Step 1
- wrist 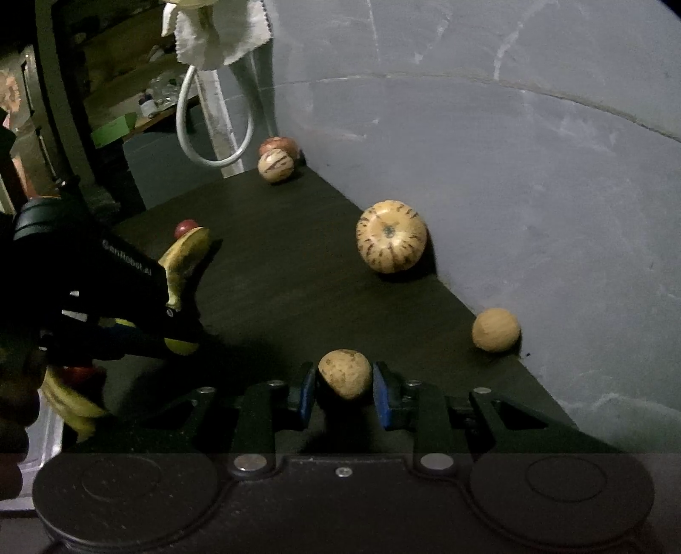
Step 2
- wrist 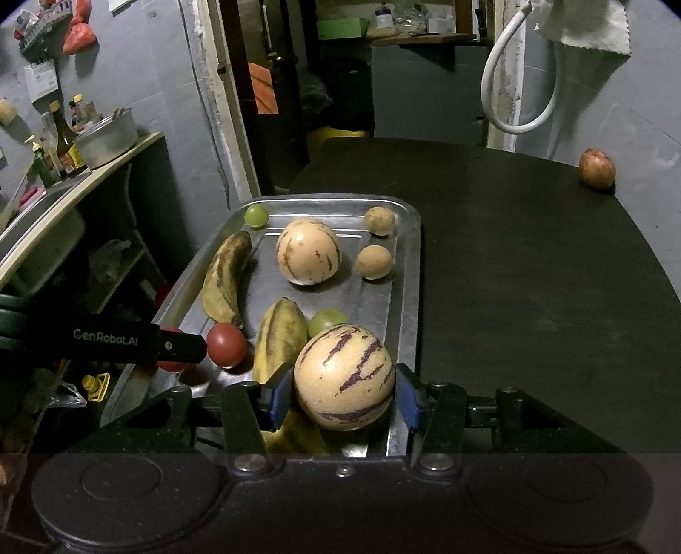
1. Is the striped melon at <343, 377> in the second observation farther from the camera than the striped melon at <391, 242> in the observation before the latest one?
no
